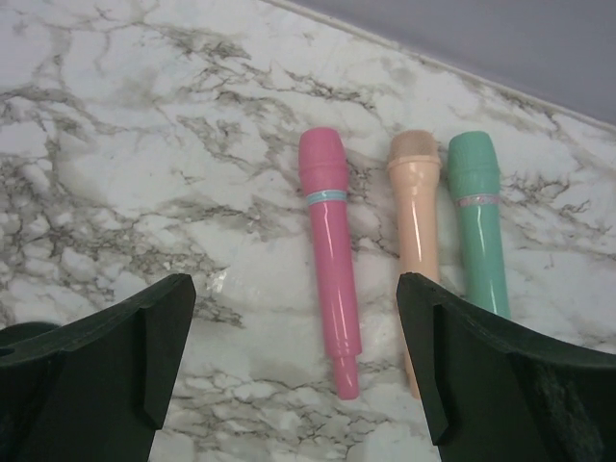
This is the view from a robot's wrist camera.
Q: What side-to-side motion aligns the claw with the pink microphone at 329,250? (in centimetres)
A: 2 centimetres to the right
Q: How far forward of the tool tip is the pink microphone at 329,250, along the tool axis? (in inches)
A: around 5 inches
